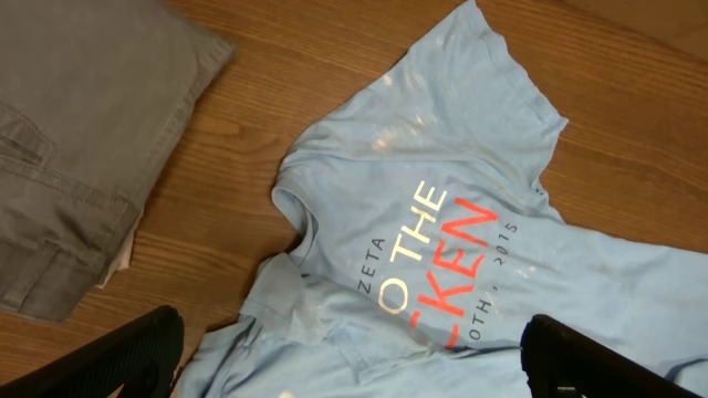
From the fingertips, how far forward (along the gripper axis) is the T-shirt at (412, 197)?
27.3 centimeters.
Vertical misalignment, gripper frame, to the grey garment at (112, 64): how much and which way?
Up 4.6 centimeters.
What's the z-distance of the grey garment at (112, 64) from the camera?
26.4 centimeters.
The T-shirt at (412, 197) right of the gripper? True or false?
True.
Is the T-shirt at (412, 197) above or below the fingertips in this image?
Above.
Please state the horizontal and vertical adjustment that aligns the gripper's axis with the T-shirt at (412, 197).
Right 6.0 centimeters, then down 9.3 centimeters.
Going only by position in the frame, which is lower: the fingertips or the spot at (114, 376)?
The spot at (114, 376).
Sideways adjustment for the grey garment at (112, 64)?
Left 18.1 centimeters.
